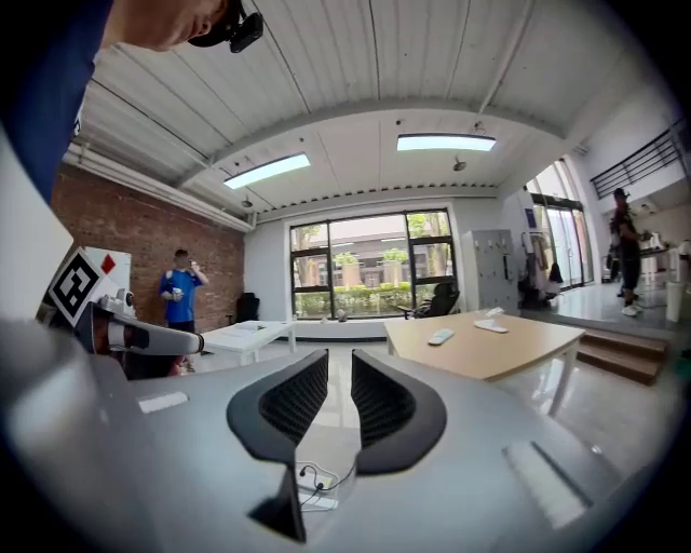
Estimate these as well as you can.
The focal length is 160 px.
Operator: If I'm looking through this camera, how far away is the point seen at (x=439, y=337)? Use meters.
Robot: ~0.8 m
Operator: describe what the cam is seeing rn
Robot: A fisheye view past a pair of black gripper fingers into a bright workshop-like room with tables, a big window, a brick wall and a few people.
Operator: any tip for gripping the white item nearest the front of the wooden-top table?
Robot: Grip across its narrow sides, gently.
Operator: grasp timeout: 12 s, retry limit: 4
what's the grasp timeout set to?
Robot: The grasp timeout is set to 12 s.
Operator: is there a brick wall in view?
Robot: Yes, there's a brick wall on the left side.
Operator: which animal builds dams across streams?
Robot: The beaver
